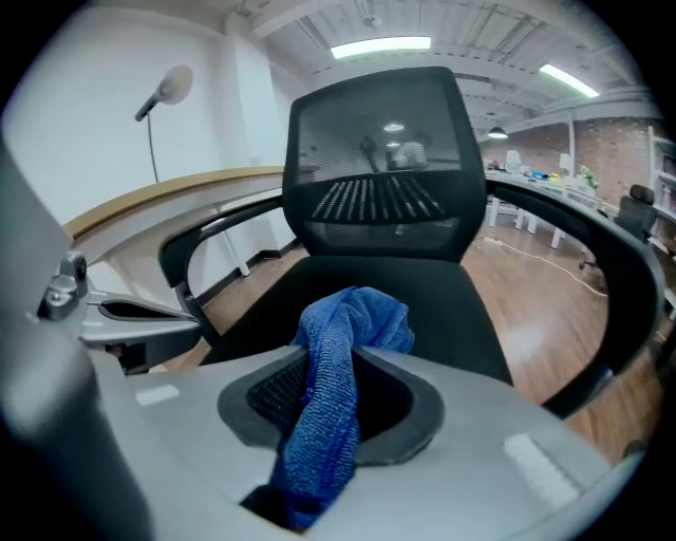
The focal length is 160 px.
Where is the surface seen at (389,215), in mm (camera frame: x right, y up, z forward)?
(129, 133, 360)

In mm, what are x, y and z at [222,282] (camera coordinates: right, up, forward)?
(-1058, -113, 1319)

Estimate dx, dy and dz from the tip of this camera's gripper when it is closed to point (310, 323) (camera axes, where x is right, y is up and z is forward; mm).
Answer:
(-10, 16, 1)

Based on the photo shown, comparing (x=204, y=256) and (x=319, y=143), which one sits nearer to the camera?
(x=319, y=143)

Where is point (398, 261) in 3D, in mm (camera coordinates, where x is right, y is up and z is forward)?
(172, 25, 414)

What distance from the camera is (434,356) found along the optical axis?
19.4 centimetres

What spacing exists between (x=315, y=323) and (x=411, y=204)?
341mm

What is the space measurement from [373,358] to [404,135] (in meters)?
0.43

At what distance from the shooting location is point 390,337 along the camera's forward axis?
0.12m

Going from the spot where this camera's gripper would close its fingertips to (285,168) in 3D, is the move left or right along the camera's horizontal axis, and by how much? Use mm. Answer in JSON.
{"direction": "left", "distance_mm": 134}

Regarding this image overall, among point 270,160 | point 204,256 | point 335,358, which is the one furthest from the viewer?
point 270,160

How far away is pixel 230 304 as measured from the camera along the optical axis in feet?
3.67

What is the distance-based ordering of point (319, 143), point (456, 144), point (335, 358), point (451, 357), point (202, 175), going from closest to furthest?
1. point (335, 358)
2. point (451, 357)
3. point (456, 144)
4. point (202, 175)
5. point (319, 143)

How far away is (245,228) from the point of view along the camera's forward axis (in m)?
1.48

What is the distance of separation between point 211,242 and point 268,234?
567mm

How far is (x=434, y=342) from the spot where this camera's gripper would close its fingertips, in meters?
0.20

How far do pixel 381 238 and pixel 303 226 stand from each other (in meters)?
0.22

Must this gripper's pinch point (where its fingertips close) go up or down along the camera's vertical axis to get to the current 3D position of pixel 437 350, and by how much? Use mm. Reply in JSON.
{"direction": "down", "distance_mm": 66}

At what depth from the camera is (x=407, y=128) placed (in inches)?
10.76

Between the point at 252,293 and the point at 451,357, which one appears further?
the point at 252,293

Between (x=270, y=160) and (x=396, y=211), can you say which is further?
(x=270, y=160)

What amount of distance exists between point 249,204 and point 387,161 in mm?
332

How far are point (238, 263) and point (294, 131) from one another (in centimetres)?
138.1

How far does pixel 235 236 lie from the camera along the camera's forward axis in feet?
4.49

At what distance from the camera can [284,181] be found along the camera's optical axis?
0.40 meters

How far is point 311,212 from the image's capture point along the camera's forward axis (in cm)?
41.6

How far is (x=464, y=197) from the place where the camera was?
0.26 m
